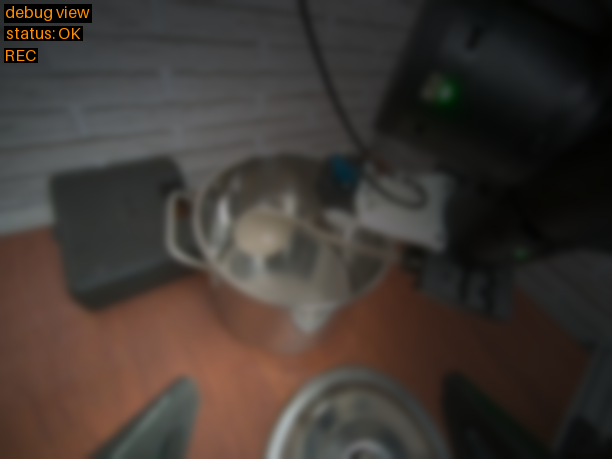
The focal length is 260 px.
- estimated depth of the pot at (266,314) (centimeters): 29.4
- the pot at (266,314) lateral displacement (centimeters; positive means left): +6.3
